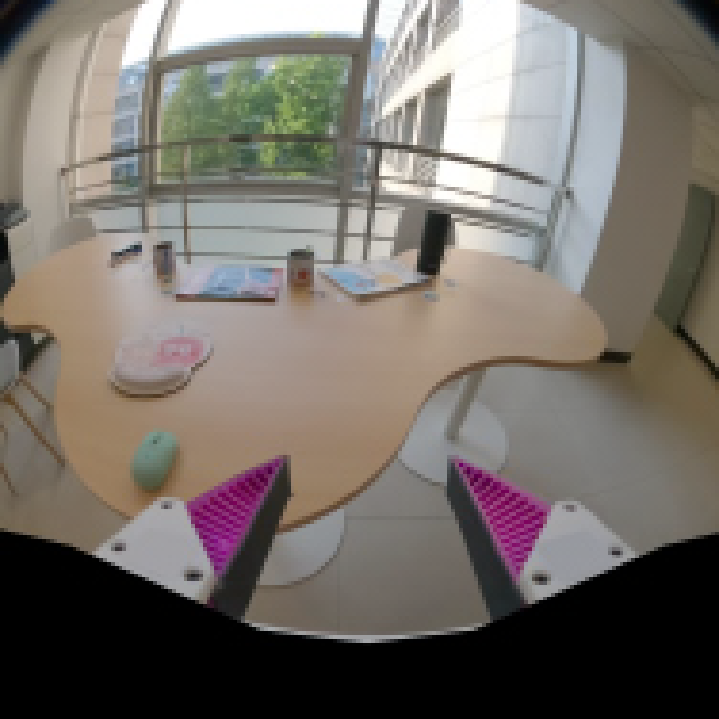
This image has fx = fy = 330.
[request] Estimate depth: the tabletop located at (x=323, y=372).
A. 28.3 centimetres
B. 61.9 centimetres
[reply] B.
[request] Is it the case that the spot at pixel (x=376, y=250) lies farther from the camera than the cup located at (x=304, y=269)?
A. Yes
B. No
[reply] A.
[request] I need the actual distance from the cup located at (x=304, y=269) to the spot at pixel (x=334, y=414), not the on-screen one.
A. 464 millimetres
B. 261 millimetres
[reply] A.
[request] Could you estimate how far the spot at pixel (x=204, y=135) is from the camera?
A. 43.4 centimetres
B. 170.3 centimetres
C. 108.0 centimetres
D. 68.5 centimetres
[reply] B.
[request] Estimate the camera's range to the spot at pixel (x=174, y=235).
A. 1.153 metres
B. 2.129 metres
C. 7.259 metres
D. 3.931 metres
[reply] B.
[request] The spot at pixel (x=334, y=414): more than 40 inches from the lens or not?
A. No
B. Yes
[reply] A.
